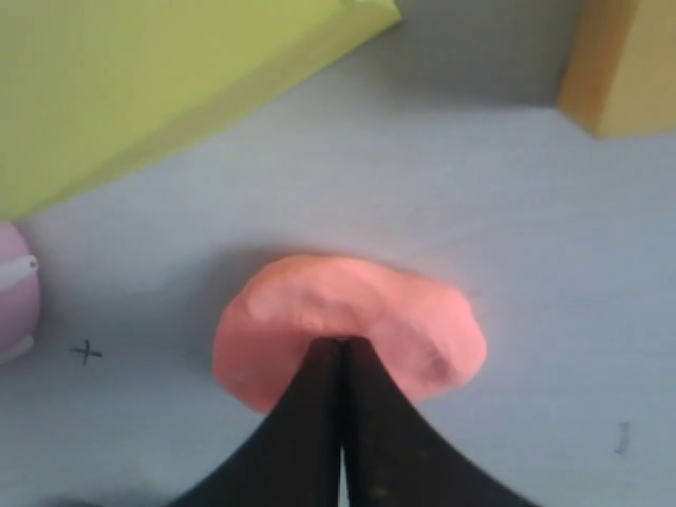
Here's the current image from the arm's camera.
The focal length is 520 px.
Q1. To put the clay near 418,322 where the yellow cube near 113,83 is, should it go right or left in the photo?
A1. left

Q2. In the image, going from the yellow cube near 113,83 to the clay, is the direction up or down?
A2. down

Q3. to bring the yellow cube near 113,83 to the clay, closer to camera or farther from camera?
A3. farther

